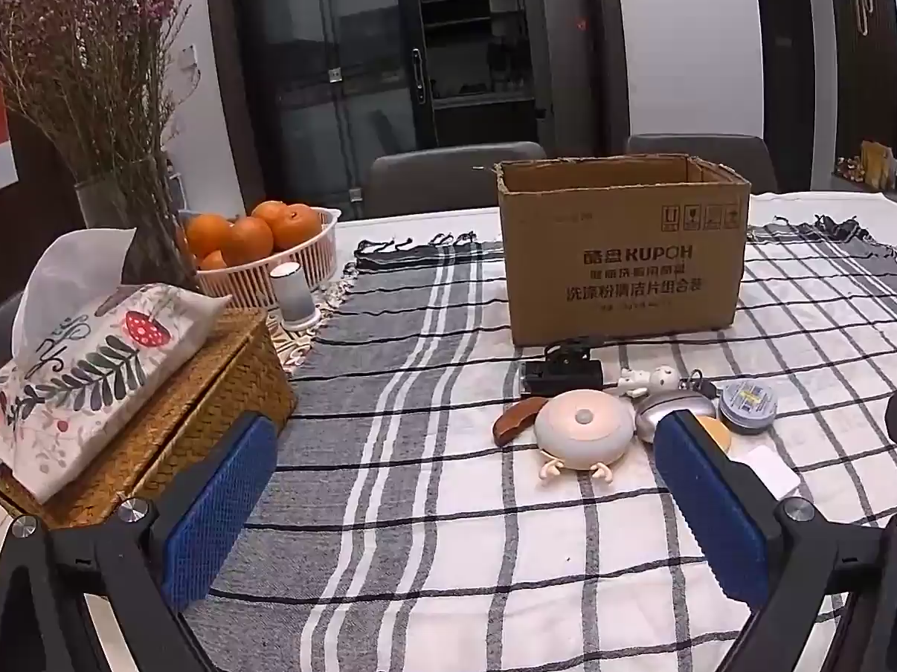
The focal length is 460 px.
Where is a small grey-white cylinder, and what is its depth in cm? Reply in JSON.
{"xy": [298, 313], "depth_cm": 51.2}
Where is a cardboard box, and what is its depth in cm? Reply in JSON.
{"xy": [612, 246], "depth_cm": 37.6}
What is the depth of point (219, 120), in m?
1.595
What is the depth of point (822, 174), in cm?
230.9
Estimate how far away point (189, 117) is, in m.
1.585
